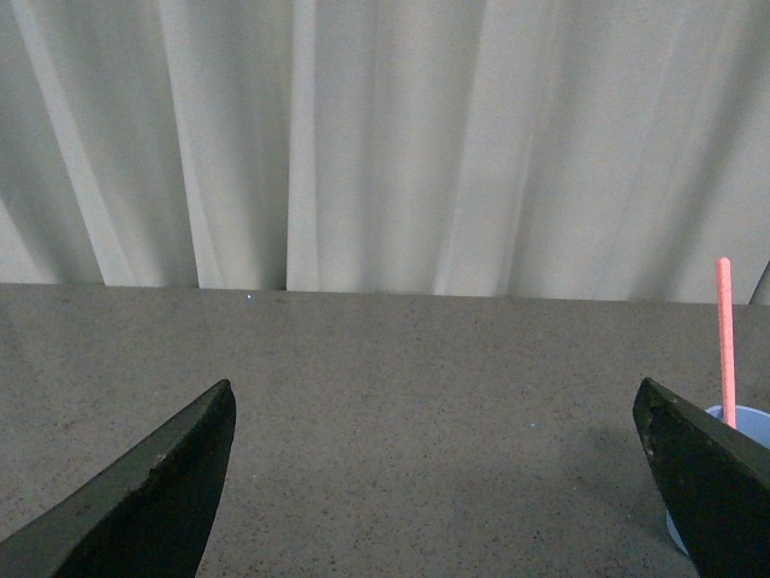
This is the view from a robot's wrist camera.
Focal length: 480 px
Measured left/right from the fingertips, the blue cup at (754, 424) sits 25.8 cm to the right.
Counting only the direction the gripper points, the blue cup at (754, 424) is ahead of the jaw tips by 17.3 cm.
